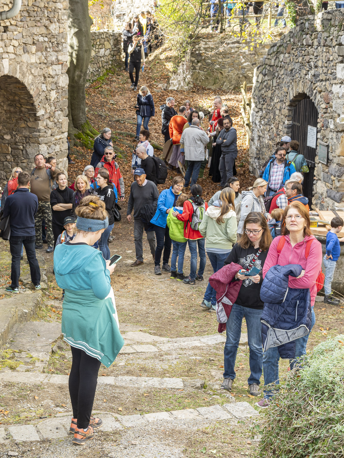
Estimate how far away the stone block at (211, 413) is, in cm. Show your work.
Endpoints: (196, 408), (231, 417)
Real size ~ 26.6 cm
Size in pixels = sqrt((231 - 196)**2 + (417 - 408)**2) = 36 px
Focal length ~ 610 px
Depth = focal length * real size / size in pixels = 610 * 26.6 / 36 = 450.7 cm
